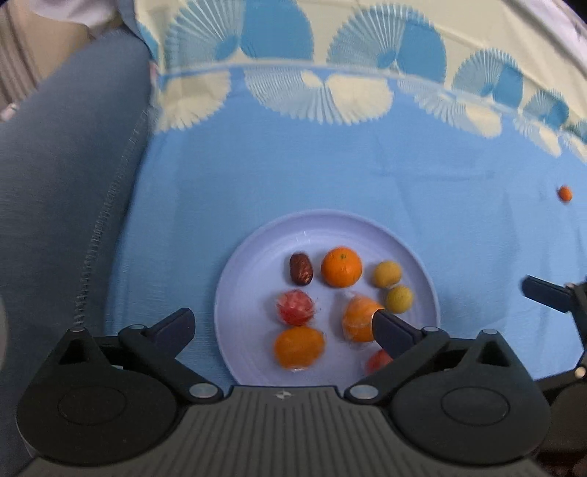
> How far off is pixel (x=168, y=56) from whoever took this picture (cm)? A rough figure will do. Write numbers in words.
Thirty-six centimetres.
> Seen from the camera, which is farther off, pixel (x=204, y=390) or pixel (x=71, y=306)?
Pixel (x=71, y=306).
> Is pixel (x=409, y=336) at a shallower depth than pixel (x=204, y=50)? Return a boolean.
True
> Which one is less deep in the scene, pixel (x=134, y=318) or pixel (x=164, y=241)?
Pixel (x=134, y=318).
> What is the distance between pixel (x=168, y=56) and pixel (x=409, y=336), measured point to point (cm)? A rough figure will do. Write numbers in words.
Fifty-one centimetres.
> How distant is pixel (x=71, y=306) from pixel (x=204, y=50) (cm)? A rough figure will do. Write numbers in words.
Forty-three centimetres.
